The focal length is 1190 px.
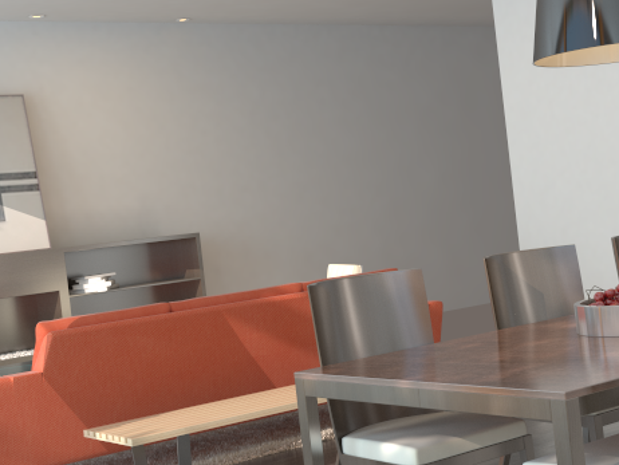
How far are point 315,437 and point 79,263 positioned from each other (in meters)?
7.15

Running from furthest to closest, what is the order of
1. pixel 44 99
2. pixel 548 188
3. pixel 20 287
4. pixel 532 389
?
pixel 44 99 → pixel 20 287 → pixel 548 188 → pixel 532 389

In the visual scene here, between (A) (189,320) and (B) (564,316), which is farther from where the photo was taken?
(A) (189,320)

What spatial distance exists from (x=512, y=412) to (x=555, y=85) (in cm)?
587

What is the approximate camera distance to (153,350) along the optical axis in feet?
18.8

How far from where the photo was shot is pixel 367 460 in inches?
145

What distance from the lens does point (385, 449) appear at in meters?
3.59

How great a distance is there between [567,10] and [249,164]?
822 centimetres

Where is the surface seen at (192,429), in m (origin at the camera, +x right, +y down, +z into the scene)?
(-0.49, 0.84, 5.15)

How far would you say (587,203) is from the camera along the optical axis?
27.1ft

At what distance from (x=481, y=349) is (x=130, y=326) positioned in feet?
7.79

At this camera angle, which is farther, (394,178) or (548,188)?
(394,178)

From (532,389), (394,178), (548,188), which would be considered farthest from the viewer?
(394,178)

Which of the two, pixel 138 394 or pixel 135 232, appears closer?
pixel 138 394

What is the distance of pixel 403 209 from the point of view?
12.7 m

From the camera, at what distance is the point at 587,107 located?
818 centimetres

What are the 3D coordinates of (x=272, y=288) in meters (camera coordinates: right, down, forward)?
(-0.19, 0.29, 6.19)

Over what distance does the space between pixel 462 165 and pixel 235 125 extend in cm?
291

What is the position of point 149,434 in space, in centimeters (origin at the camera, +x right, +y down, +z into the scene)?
(-66, 84, 505)

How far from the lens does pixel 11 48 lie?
10.5 meters

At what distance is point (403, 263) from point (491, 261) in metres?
8.29

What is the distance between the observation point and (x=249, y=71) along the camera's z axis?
38.6 ft

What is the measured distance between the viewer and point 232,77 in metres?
11.6
